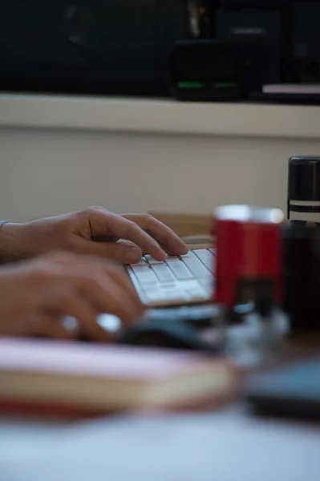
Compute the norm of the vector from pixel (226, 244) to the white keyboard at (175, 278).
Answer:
About 33 cm apart.
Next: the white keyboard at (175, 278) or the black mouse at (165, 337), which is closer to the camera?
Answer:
The black mouse is in front.
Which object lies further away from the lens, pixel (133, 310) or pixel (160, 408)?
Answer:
It would be pixel (133, 310).
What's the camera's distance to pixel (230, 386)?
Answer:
Looks like 116 cm.
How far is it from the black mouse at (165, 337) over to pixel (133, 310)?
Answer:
My estimate is 12 cm.
